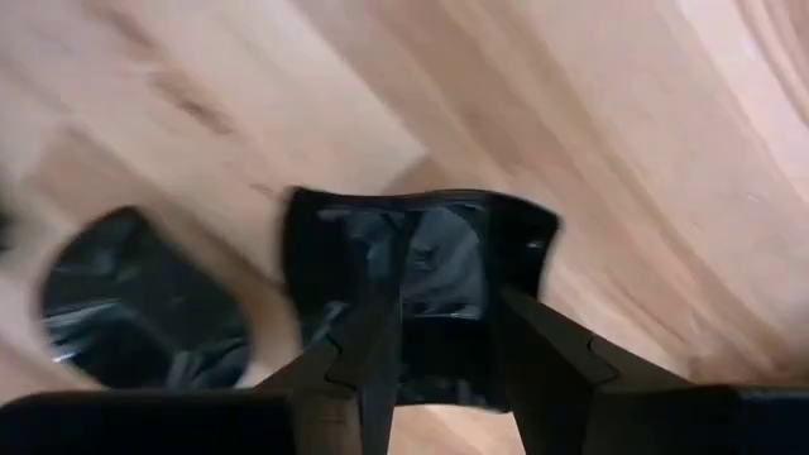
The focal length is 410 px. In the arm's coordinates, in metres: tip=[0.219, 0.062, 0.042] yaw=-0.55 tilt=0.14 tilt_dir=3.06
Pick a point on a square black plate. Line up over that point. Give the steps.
Square black plate: pixel (441, 273)
Going straight down, the gripper lands at: (456, 234)
Gap right in the picture ≈ -0.004 m
Gap up in the picture ≈ -0.014 m
Picture right, in the arm's axes = (cos(yaw), sin(yaw)) = (cos(-0.55), sin(-0.55)) = (0.853, -0.523)
Picture up, in the arm's axes = (-sin(yaw), cos(yaw)) = (0.523, 0.853)
Move = gap right × picture right + gap up × picture up = -0.004 × (0.853, -0.523) + (-0.014) × (0.523, 0.853) = (-0.011, -0.010) m
Target = tip + move = (0.219, 0.062) + (-0.011, -0.010) = (0.208, 0.052) m
Distance to move = √((-0.011)² + (-0.010)²) = 0.015 m
Lined up before moving (within 0.02 m)? 0.015 < 0.02, so yes
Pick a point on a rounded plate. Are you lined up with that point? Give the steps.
Rounded plate: pixel (133, 315)
Going straight down, the gripper lands at: (456, 234)
Gap right in the picture ≈ -0.132 m
Gap up in the picture ≈ -0.041 m
Picture right, in the arm's axes = (cos(yaw), sin(yaw)) = (cos(-0.55), sin(-0.55)) = (0.853, -0.523)
Picture up, in the arm's axes = (-sin(yaw), cos(yaw)) = (0.523, 0.853)
Move = gap right × picture right + gap up × picture up = -0.132 × (0.853, -0.523) + (-0.041) × (0.523, 0.853) = (-0.134, 0.034) m
Target = tip + move = (0.219, 0.062) + (-0.134, 0.034) = (0.085, 0.096) m
Distance to move = √((-0.134)² + 0.034²) = 0.138 m
Lined up (within 0.02 m)? 0.138 ≥ 0.02, so no
